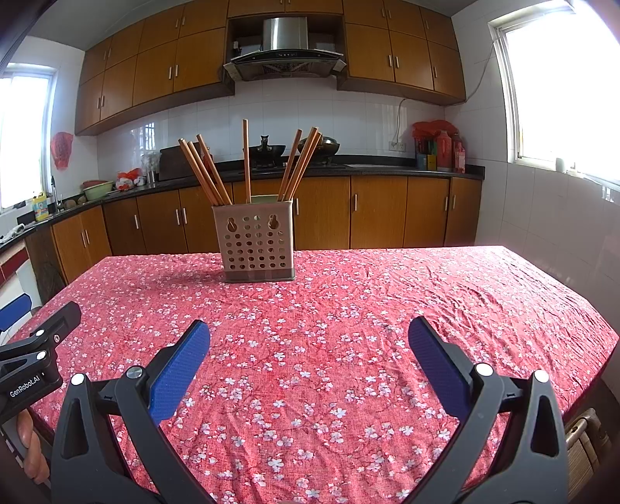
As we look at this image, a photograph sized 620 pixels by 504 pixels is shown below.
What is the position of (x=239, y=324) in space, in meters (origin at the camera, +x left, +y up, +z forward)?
(0.094, -0.098, 0.305)

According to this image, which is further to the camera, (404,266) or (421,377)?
(404,266)

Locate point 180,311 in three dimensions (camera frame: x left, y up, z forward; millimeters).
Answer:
(202, -92, 328)

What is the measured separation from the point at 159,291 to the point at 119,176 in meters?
2.12

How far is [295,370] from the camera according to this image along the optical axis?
234 millimetres

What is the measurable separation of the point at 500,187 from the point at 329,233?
1399 mm

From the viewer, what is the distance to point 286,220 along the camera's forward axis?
379 mm

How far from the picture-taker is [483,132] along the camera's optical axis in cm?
138.8

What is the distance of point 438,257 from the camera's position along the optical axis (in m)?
0.51

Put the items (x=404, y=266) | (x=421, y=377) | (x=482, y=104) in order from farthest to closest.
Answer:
(x=482, y=104), (x=404, y=266), (x=421, y=377)

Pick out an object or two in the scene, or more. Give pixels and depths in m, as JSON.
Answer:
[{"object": "beige perforated utensil holder", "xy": [256, 242], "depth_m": 0.391}, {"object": "red flowered cloth", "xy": [388, 295], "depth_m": 0.370}]

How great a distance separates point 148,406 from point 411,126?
2411mm

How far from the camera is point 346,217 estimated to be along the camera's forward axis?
156.2 cm

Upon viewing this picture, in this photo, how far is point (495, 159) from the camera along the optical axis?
133.5cm

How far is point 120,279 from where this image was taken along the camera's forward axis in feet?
1.35

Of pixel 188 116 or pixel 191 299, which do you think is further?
pixel 188 116

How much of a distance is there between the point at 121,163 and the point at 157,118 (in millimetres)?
594

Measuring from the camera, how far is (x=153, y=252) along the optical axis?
1.51 meters
